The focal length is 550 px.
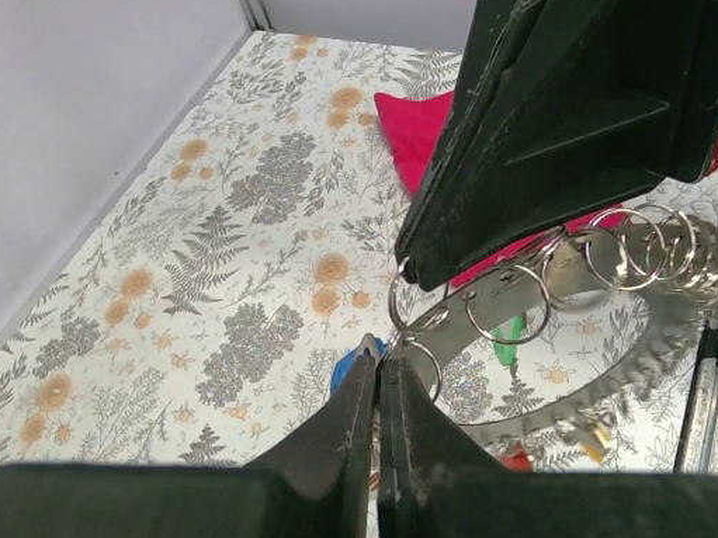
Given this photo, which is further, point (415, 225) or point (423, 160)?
point (423, 160)

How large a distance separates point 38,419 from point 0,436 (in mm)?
42

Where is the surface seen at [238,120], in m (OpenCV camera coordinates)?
(-0.168, -0.208, 0.787)

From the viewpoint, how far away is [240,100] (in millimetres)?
811

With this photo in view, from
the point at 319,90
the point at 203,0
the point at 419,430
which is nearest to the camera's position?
the point at 419,430

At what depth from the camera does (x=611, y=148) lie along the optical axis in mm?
155

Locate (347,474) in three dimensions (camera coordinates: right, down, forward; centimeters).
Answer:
(-0.1, 2.7, 7.0)

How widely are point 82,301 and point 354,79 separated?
459 millimetres

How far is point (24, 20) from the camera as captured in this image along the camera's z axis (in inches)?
24.77

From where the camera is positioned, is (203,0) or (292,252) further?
(203,0)

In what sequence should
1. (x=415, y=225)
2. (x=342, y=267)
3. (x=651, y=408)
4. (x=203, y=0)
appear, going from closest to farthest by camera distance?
(x=415, y=225) < (x=651, y=408) < (x=342, y=267) < (x=203, y=0)

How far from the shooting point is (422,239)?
136 mm

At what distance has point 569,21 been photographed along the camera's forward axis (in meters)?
0.116

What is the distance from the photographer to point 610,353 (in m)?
0.482

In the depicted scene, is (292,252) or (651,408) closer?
(651,408)

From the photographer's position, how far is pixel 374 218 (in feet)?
2.073

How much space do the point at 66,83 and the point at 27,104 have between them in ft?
0.190

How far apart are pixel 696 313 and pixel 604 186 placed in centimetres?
5.6

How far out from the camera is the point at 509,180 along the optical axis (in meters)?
0.138

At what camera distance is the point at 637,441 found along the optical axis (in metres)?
0.434

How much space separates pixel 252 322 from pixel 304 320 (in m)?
0.059

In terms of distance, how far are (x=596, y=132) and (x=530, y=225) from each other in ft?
0.094

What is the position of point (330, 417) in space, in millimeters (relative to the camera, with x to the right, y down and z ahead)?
(-5, 27, 97)
